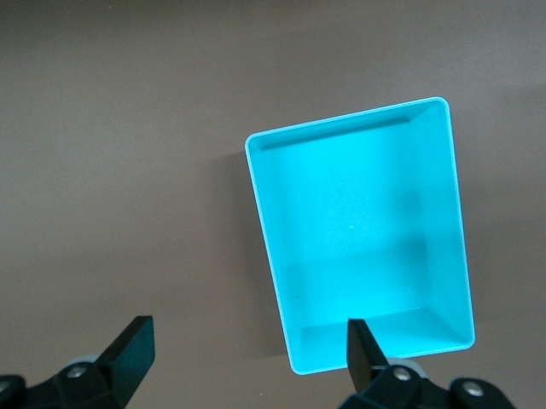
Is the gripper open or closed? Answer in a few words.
It is open.

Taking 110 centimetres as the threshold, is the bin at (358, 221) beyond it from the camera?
No.

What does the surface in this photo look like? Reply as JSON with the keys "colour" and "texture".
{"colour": "greyish brown", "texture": "smooth"}

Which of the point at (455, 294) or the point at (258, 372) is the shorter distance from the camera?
The point at (455, 294).

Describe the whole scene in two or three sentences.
An empty, bright blue rectangular container sits slightly tilted on a plain greyish-brown surface, casting a soft shadow to its left. Two black gripper fingers reach in from the bottom edge, and the right one overlaps the container's lower edge. Nothing else is on the surface.

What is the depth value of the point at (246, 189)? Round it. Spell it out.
Fifty-one centimetres.

